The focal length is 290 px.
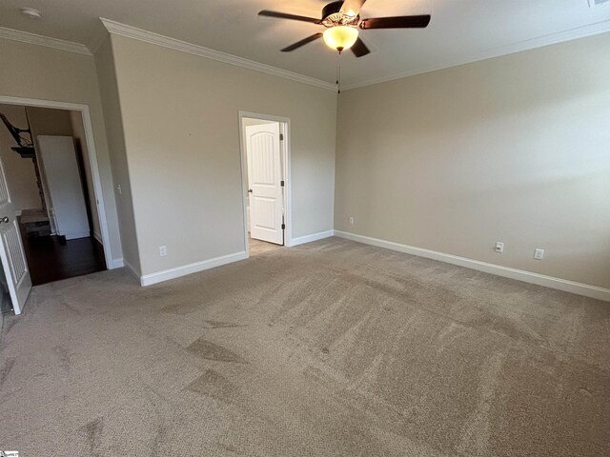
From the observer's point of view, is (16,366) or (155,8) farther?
(155,8)

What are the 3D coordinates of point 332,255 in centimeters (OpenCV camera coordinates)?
(42, 42, 443)

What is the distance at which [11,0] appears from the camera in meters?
2.26

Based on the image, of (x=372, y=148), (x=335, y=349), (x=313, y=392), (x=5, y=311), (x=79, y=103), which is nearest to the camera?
(x=313, y=392)

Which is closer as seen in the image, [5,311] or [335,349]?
[335,349]

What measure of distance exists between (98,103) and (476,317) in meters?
4.81

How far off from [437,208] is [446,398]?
289 centimetres

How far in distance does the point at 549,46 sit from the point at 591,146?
1124 millimetres

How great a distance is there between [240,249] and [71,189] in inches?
143

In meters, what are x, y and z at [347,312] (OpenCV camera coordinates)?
(0.41, 0.81, 2.76)

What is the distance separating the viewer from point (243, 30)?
2830 mm

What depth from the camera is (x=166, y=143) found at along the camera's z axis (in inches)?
128

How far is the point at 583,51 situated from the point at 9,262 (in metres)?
5.84

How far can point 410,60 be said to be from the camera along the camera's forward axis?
3625mm

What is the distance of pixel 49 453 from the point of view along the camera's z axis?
1417mm

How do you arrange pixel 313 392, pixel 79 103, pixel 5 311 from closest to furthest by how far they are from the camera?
pixel 313 392
pixel 5 311
pixel 79 103

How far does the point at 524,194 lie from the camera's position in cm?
334

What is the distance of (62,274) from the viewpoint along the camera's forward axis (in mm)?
3664

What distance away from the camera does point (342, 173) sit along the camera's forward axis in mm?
5203

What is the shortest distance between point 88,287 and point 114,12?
2805 mm

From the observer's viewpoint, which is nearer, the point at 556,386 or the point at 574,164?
the point at 556,386

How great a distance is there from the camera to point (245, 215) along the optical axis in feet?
13.7

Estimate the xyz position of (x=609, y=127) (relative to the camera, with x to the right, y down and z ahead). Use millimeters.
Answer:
(2963, -988, 2779)
